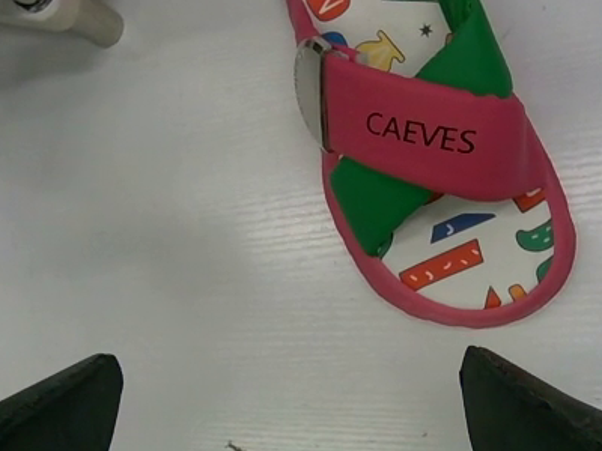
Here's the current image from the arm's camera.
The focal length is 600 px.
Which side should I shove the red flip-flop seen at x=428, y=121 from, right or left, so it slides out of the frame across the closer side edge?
Left

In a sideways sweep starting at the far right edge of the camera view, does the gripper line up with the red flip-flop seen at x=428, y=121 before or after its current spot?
Before

